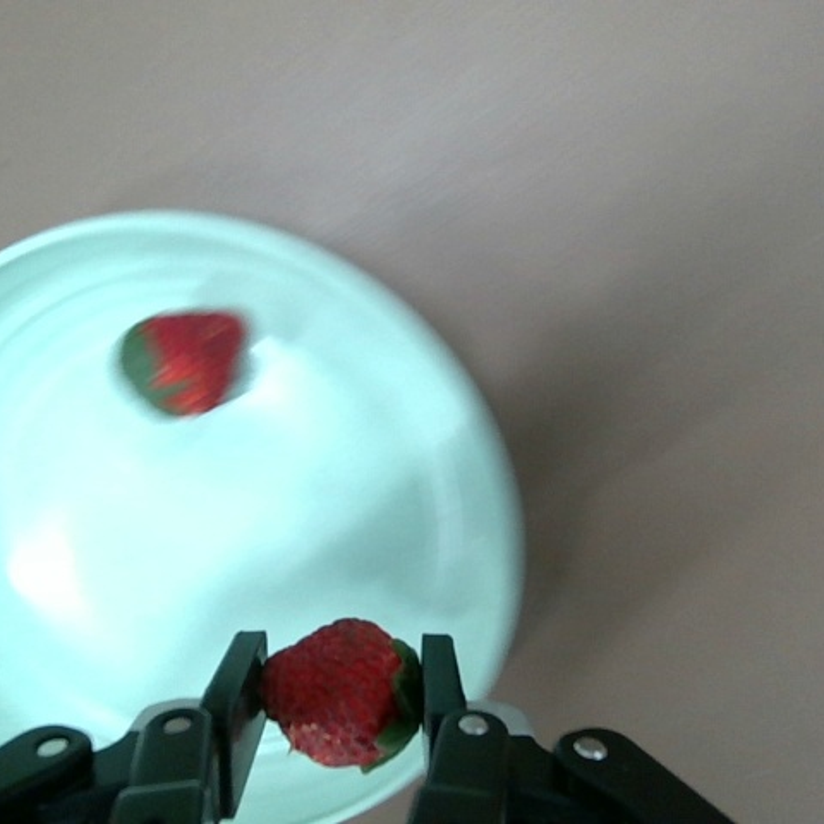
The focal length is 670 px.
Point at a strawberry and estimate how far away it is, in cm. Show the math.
Location: (339, 689)
Edges: (283, 734), (418, 658)
Size in pixels = sqrt((418 - 283)^2 + (734 - 658)^2) = 155 px
Actual size ≈ 3.3 cm
Depth = focal length * actual size / size in pixels = 670 * 3.3 / 155 = 14.3 cm
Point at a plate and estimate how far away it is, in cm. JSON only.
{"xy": [19, 567], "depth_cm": 21.6}
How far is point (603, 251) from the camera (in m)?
0.194
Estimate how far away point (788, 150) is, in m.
0.186
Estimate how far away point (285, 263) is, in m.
0.182
